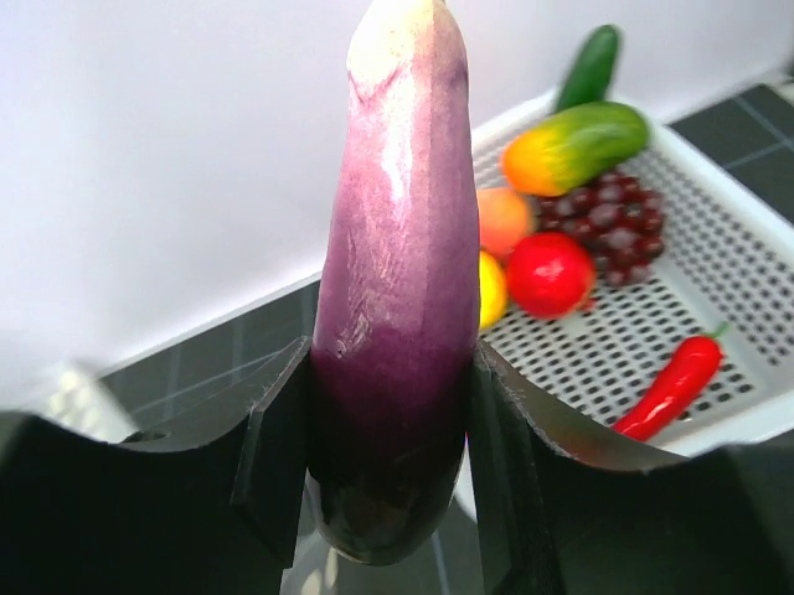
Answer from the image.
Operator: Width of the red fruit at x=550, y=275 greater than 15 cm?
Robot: No
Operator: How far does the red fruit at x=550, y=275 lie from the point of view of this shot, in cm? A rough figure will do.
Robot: 40 cm
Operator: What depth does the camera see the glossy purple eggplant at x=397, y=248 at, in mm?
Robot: 107 mm
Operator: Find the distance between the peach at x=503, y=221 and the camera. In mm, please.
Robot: 443 mm
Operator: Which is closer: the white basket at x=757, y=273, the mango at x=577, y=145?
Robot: The white basket
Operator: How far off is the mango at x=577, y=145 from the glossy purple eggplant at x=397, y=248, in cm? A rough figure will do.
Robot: 34 cm
